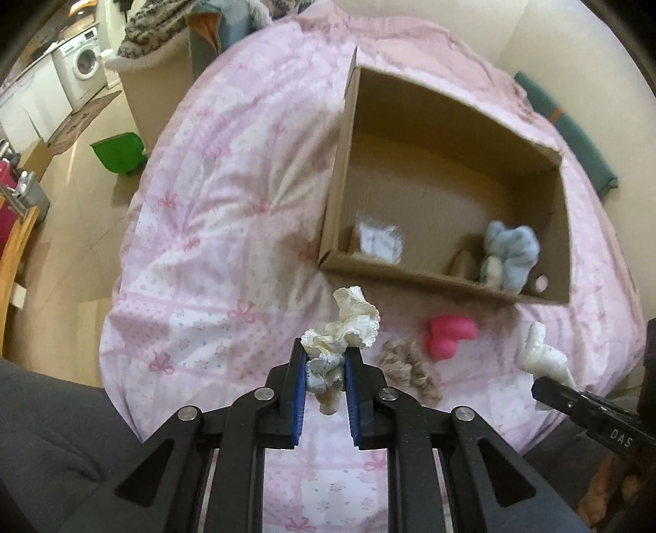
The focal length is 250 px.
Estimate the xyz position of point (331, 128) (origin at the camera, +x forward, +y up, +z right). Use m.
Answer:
(0.320, 0.219, 0.009)

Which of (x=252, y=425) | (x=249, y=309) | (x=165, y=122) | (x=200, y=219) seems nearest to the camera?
(x=252, y=425)

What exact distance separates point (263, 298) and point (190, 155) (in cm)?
20.2

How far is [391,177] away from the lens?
10.65 inches

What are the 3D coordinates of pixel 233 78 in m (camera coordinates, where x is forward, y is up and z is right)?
(0.275, 0.306, -0.141)

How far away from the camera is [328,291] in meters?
0.235

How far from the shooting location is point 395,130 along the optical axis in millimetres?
254

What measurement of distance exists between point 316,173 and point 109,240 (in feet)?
3.002

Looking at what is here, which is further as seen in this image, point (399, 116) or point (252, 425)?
point (399, 116)

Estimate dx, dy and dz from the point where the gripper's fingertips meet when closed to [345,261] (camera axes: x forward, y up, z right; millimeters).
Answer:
(42, 47, 14)

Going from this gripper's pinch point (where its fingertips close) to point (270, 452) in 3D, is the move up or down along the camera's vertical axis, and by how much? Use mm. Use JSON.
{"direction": "down", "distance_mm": 103}

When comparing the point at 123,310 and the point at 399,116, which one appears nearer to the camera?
the point at 123,310

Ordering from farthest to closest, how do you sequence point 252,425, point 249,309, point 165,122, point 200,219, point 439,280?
1. point 165,122
2. point 200,219
3. point 249,309
4. point 439,280
5. point 252,425

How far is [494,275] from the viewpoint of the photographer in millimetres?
225

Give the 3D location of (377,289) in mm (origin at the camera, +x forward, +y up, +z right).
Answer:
(243, -11, 51)

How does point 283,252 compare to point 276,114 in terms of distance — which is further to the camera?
point 276,114

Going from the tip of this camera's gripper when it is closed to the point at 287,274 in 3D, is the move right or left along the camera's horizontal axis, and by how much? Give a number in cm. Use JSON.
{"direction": "left", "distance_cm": 3.4}

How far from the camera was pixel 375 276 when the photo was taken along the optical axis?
0.738 ft

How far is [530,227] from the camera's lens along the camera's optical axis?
259mm

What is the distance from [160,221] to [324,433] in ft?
0.897

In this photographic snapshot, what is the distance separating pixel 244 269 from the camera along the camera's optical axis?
22.3 cm

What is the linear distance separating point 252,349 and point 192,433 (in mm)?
150

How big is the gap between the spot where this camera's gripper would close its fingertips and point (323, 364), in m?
0.026

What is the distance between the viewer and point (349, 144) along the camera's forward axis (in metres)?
0.159

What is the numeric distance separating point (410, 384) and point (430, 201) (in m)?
0.205

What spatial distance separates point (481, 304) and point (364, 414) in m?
0.251

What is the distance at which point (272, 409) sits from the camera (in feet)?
0.245
